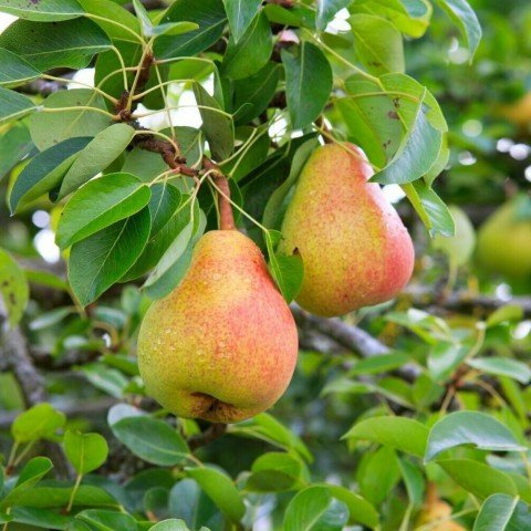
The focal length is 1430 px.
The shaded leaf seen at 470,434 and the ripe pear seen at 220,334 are 175 mm apart.
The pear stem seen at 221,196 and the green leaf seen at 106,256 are 82 mm apart.
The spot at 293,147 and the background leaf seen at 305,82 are 47 mm apart.
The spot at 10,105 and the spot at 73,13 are 55 mm apart.
